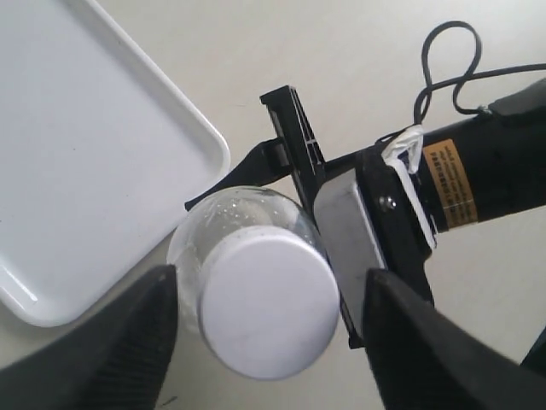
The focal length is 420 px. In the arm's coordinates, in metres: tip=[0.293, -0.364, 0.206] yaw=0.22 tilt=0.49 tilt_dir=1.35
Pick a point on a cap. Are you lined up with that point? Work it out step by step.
Cap: at (268, 303)
Going straight down, the gripper lands at: (277, 298)
Error right in the picture ≈ -0.002 m
Error up in the picture ≈ -0.002 m
Picture right, in the arm's axes = (cos(yaw), sin(yaw)) = (cos(0.22), sin(0.22)) = (0.976, 0.218)
Picture up, in the arm's axes = (-sin(yaw), cos(yaw)) = (-0.218, 0.976)
Move = error right × picture right + error up × picture up = -0.002 × (0.976, 0.218) + (-0.002) × (-0.218, 0.976) = (-0.002, -0.002) m
New position = tip + move = (0.293, -0.364) + (-0.002, -0.002) = (0.291, -0.366) m
Distance to move = √((-0.002)² + (-0.002)²) = 0.003 m
Lined up (within 0.02 m)? 0.003 < 0.02, so yes
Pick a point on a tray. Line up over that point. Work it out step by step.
Tray: at (85, 155)
Going straight down, the gripper lands at: (277, 298)
Error right in the picture ≈ -0.096 m
Error up in the picture ≈ 0.073 m
Picture right, in the arm's axes = (cos(yaw), sin(yaw)) = (cos(0.22), sin(0.22)) = (0.976, 0.218)
Picture up, in the arm's axes = (-sin(yaw), cos(yaw)) = (-0.218, 0.976)
Move = error right × picture right + error up × picture up = -0.096 × (0.976, 0.218) + 0.073 × (-0.218, 0.976) = (-0.110, 0.050) m
New position = tip + move = (0.293, -0.364) + (-0.110, 0.050) = (0.183, -0.314) m
Distance to move = √((-0.110)² + 0.050²) = 0.121 m
Lined up to begin with (within 0.02 m)? 0.121 ≥ 0.02, so no
